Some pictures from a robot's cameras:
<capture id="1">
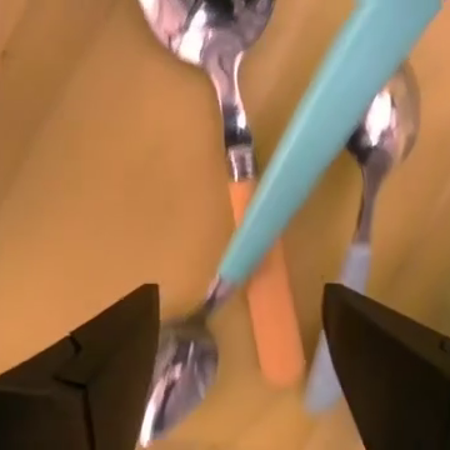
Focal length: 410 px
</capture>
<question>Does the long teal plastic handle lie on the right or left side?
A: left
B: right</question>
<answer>B: right</answer>
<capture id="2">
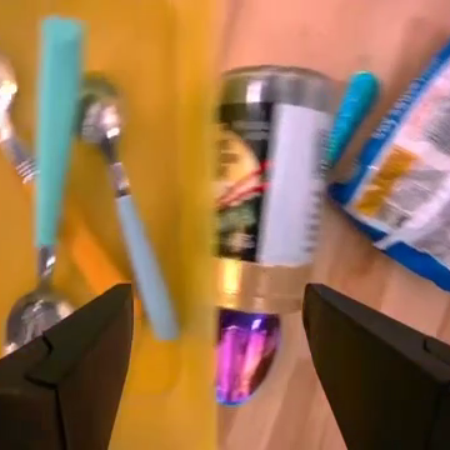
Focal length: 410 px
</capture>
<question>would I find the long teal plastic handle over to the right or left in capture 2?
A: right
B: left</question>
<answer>B: left</answer>
